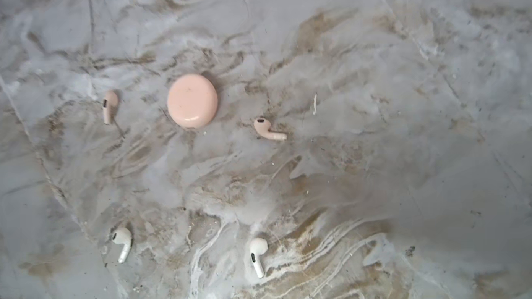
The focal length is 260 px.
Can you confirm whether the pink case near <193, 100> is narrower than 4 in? yes
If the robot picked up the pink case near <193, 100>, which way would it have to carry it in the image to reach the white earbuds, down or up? down
